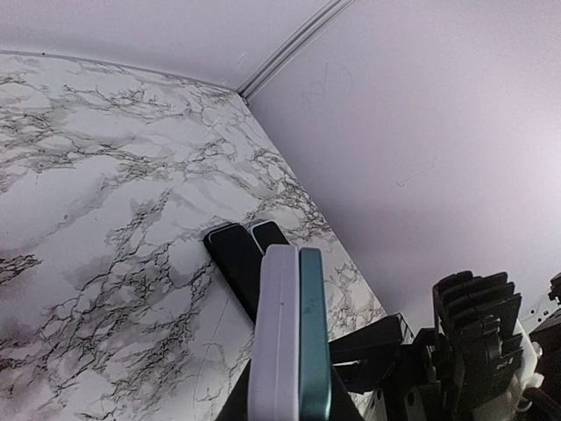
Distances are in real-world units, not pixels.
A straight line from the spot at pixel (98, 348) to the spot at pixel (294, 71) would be 74 centimetres long.
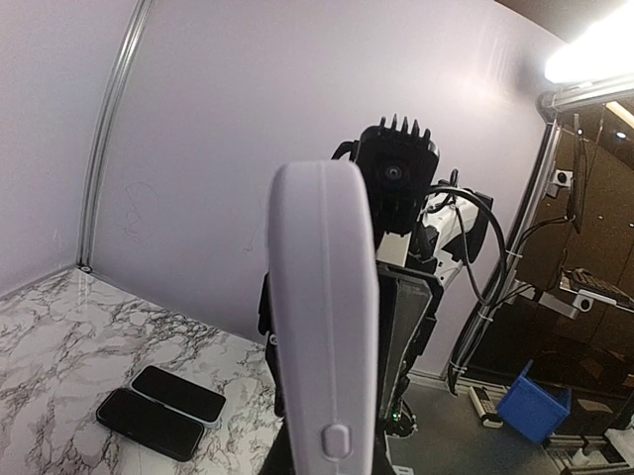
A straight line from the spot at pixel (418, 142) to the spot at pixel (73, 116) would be 78 centimetres long.
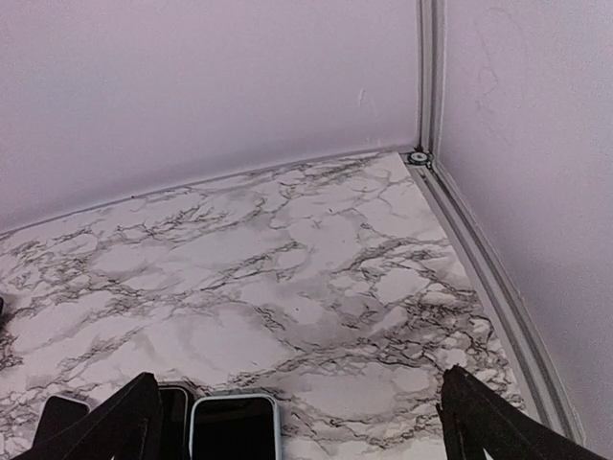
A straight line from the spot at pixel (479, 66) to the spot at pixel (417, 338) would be 33 centimetres long.
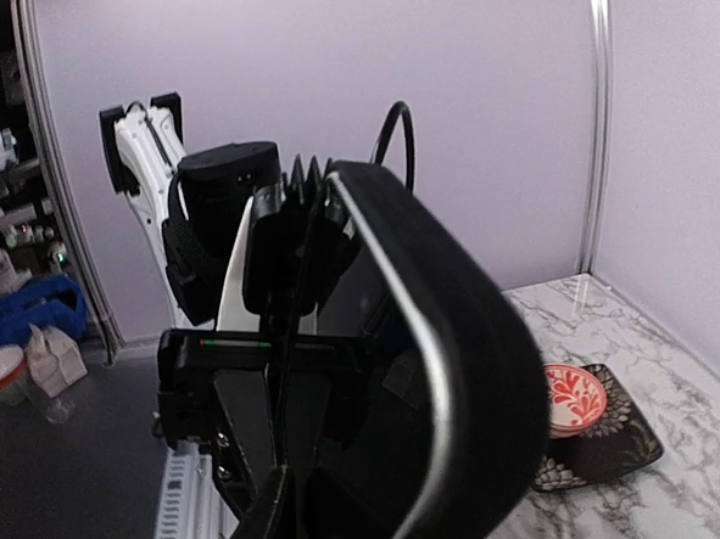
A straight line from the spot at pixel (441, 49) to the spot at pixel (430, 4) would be 8 centimetres long.
